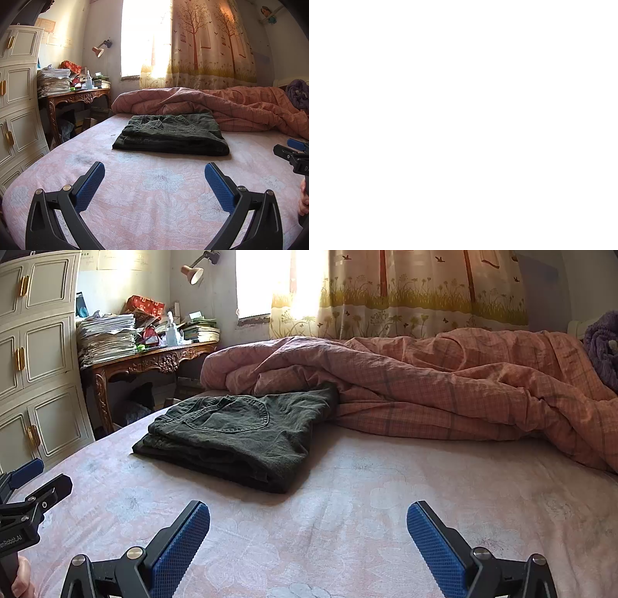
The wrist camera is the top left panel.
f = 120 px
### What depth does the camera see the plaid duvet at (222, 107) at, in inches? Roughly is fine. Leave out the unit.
19

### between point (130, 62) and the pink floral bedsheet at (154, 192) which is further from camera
point (130, 62)

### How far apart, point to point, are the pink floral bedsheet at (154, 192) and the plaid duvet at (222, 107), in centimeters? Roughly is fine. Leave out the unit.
47

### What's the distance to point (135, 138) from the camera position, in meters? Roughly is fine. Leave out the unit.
0.34

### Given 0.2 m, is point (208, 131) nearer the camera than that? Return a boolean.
false

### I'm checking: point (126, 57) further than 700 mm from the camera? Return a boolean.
true

